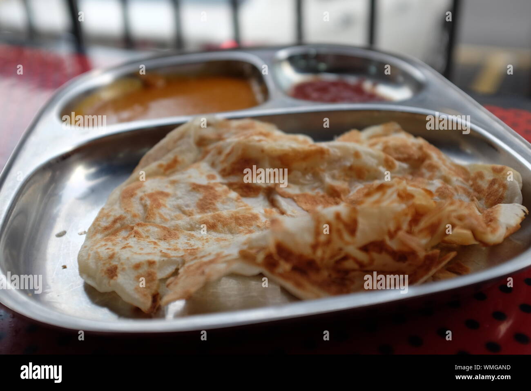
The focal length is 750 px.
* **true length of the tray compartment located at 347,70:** 0.096 m.
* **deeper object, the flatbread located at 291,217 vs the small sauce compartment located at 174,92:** The small sauce compartment.
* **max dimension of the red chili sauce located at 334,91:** 0.058 m.
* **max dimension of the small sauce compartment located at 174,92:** 0.126 m.
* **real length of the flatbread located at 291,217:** 0.181 m.
